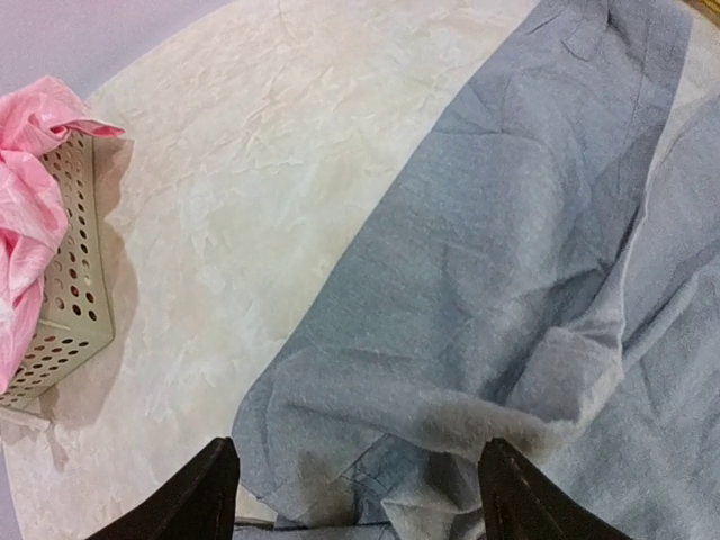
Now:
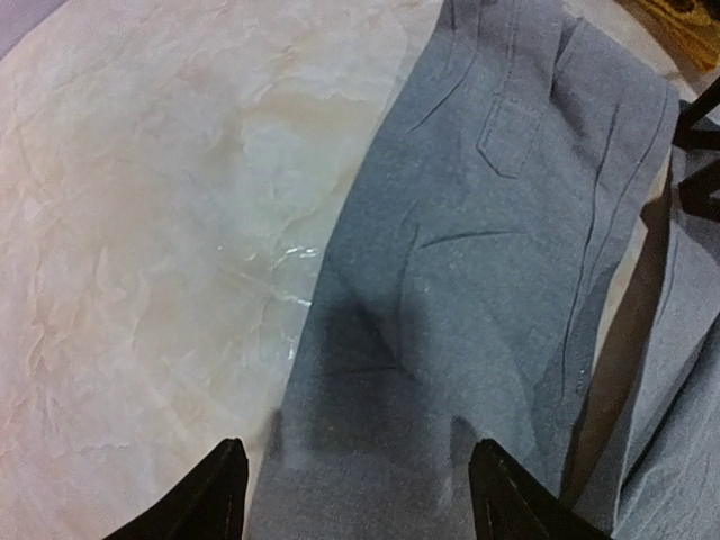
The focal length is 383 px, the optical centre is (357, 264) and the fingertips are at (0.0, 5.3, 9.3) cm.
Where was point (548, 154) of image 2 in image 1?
[608, 55]
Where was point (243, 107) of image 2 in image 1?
[432, 19]
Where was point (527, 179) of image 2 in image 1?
[595, 64]
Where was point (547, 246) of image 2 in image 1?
[607, 102]
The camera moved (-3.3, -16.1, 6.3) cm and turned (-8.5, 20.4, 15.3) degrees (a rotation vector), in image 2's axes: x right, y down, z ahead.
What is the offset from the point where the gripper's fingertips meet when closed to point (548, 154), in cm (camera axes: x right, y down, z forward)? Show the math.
In image 1: (608, 55)
Lens distortion: too large to triangulate
Depth ≈ 15.3 cm
Right of the camera ≈ 8.6 cm
Down from the camera ≈ -4.9 cm
From the fingertips = (right, down, depth) − fingertips = (8.6, -4.9, 15.3) − (0.0, 5.3, 9.3) = (8.6, -10.2, 6.0) cm
Between the fingers? no
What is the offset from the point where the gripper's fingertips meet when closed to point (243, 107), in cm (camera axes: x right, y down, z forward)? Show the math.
In image 1: (432, 19)
Lens distortion: too large to triangulate
Depth ≈ 16.8 cm
Right of the camera ≈ -5.5 cm
Down from the camera ≈ -7.5 cm
From the fingertips = (right, down, depth) − fingertips = (-5.5, -7.5, 16.8) − (0.0, 5.3, 9.3) = (-5.5, -12.8, 7.5) cm
Between the fingers? no
